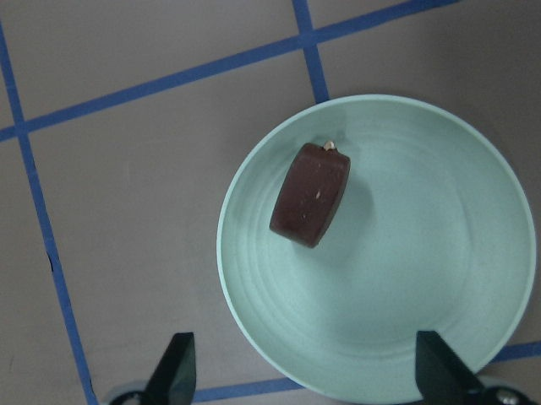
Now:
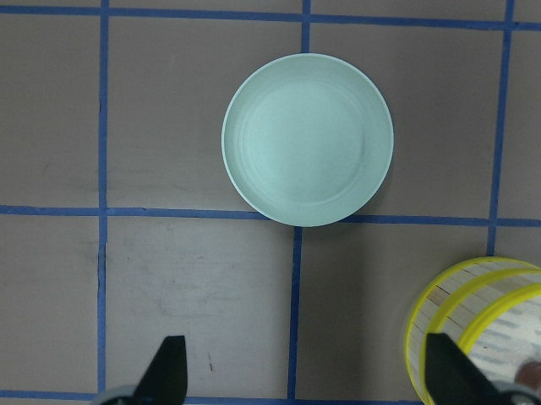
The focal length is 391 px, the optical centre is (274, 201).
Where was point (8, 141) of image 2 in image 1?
out of view
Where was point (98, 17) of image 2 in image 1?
[15, 139]
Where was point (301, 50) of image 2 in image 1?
[315, 97]
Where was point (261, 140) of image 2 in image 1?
[289, 259]
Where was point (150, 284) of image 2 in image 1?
out of view
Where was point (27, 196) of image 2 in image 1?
out of view
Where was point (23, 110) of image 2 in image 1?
out of view
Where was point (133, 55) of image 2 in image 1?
[73, 179]
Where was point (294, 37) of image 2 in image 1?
[298, 78]
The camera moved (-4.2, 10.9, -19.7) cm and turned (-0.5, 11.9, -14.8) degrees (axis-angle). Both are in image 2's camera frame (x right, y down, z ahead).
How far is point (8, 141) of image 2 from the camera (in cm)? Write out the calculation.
Match in image 1: out of view, so can't triangulate
Estimated depth ≈ 47.8 cm
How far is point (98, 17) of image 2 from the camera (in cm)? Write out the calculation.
Match in image 1: (15, 139)
Lens distortion: small
Without the rotation = (15, 139) rotated by (0.5, -11.9, 14.8) degrees = (-91, 36)
Disparity in x = -91 − 98 = -189 px
Pixels from centre = -91 − 274 = -365 px
Depth = (focal length × move right − pixels from centre × move ahead) ÷ disparity = (391 × (-4.2) − (-365) × (-19.7)) ÷ (-189) = (-1642.2 − 7190.5) ÷ (-189) = -8832.7 ÷ (-189) = 46.7 cm
